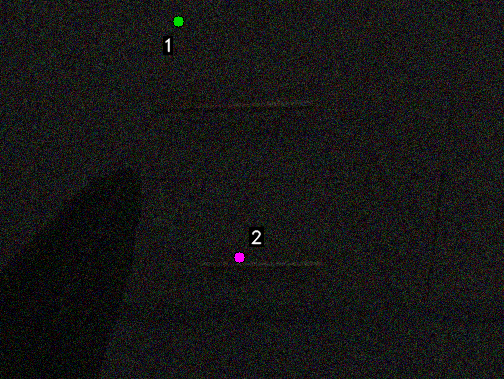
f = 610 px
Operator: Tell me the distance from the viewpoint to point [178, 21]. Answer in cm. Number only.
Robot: 56.6
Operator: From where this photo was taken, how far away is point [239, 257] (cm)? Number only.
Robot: 79.7
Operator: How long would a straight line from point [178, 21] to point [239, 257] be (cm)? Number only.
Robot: 33.8
